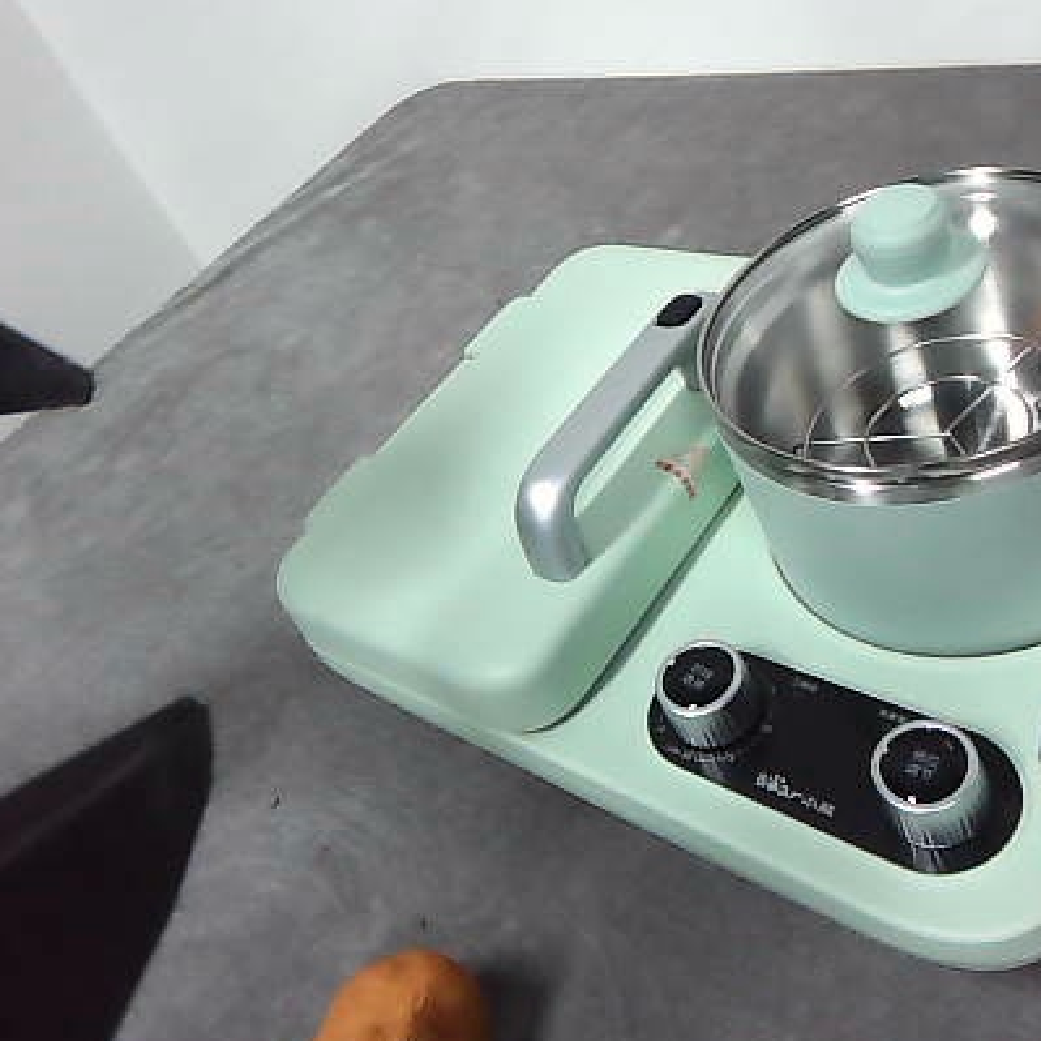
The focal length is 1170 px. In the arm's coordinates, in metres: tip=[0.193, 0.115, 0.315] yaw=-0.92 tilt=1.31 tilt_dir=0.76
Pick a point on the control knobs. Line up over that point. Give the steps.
Control knobs: at (930, 781)
Going straight down, the gripper lands: below the picture
Gap right in the picture ~ 0.013 m
Gap up in the picture ~ 0.143 m
Picture right, in the arm's axes = (cos(yaw), sin(yaw)) = (cos(-0.92), sin(-0.92)) = (0.606, -0.796)
Picture up, in the arm's axes = (-sin(yaw), cos(yaw)) = (0.796, 0.606)
Move = gap right * picture right + gap up * picture up = 0.013 * (0.606, -0.796) + 0.143 * (0.796, 0.606) = (0.122, 0.076) m
Target = tip + move = (0.193, 0.115) + (0.122, 0.076) = (0.315, 0.191) m
Length of the move = sqrt(0.122**2 + 0.076**2) = 0.144 m
Already lined up (within 0.02 m)? 0.144 >= 0.02, so no
